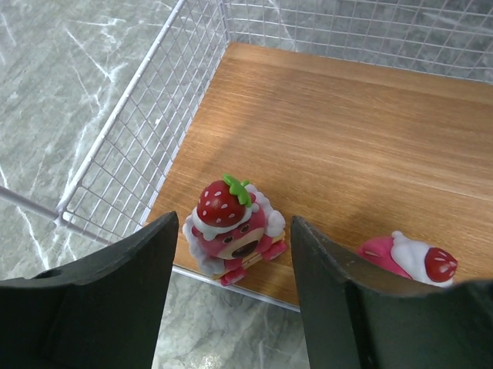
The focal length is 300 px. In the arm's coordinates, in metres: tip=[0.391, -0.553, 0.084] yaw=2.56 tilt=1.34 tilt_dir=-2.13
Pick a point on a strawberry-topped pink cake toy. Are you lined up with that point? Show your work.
Strawberry-topped pink cake toy: pixel (233, 230)
Spot straight below the gripper: (233, 222)
Gap right in the image ≈ 0.001 m
Gap up in the image ≈ -0.007 m
Image right, in the arm's axes = (cos(yaw), sin(yaw)) = (cos(2.56), sin(2.56)) = (-0.836, 0.549)
Image up, in the arm's axes = (-sin(yaw), cos(yaw)) = (-0.549, -0.836)
Move = gap right * image right + gap up * image up = 0.001 * (-0.836, 0.549) + (-0.007) * (-0.549, -0.836) = (0.003, 0.006) m
Target = tip + move = (0.391, -0.553) + (0.003, 0.006) = (0.394, -0.547) m
Distance to move = sqrt(0.003^2 + 0.006^2) = 0.007 m
Lined up (within 0.02 m)? 0.007 < 0.02, so yes
